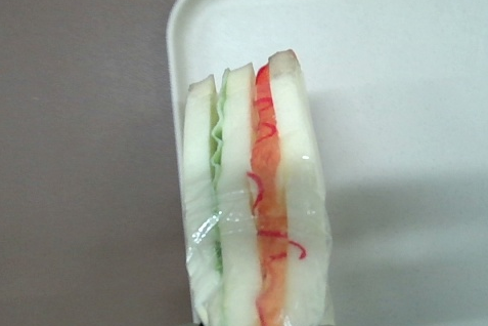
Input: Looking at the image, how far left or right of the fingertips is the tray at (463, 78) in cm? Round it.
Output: right by 11
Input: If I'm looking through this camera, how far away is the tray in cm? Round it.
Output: 23
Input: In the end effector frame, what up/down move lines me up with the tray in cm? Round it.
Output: up by 10
